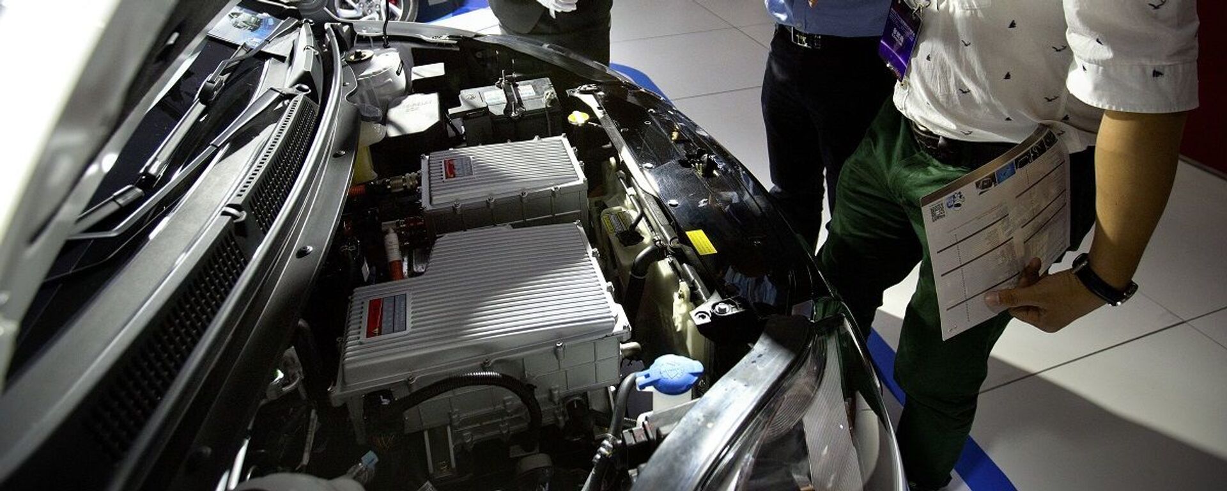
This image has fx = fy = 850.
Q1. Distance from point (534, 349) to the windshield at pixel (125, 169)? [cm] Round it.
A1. Around 102 cm.

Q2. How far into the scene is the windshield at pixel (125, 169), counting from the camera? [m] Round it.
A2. 1.93 m or so.

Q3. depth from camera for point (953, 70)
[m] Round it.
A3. Approximately 2.08 m.

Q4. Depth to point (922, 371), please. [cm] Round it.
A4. I'd say 244 cm.

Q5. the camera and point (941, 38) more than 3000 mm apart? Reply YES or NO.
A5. NO.

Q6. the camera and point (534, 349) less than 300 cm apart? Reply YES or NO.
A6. YES.

